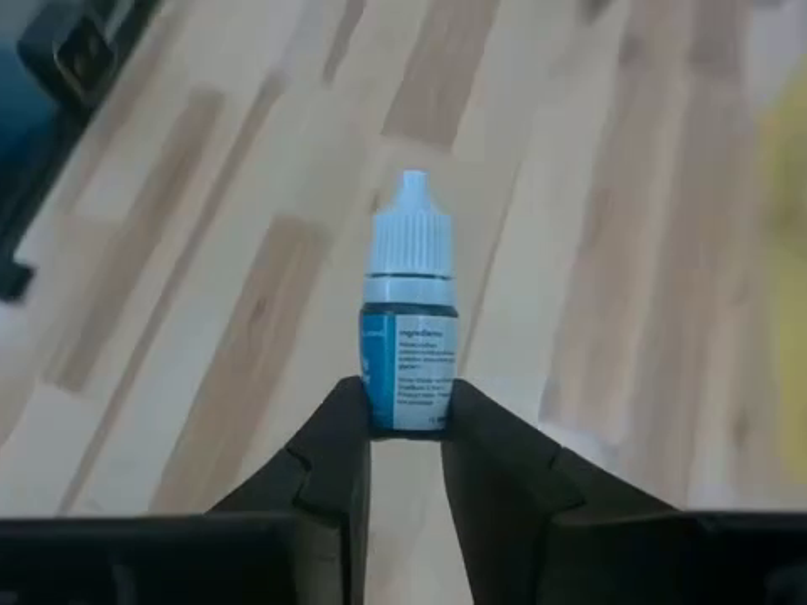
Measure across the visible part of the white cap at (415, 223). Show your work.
True span ≈ 1.5 cm
Endpoints: (374, 221), (451, 225)
Span in the image = sqrt((451 - 374)^2 + (225 - 221)^2) = 77 px
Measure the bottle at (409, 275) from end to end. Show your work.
True span ≈ 4.9 cm
Endpoints: (409, 172), (409, 431)
Span in the image = 431 - 172 = 259 px
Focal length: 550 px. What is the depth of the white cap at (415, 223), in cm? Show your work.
Depth = focal length * true span / span in the image = 550 * 1.5 / 77 = 10.7 cm
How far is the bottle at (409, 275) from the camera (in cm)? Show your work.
Depth = focal length * true span / span in the image = 550 * 4.9 / 259 = 10.4 cm
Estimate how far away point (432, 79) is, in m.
0.364
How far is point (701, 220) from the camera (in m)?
0.324
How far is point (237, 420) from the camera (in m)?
0.289
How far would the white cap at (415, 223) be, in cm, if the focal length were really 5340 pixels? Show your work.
Depth = focal length * true span / span in the image = 5340 * 1.5 / 77 = 104.0 cm
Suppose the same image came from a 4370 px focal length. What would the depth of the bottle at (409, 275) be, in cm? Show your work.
Depth = focal length * true span / span in the image = 4370 * 4.9 / 259 = 82.7 cm
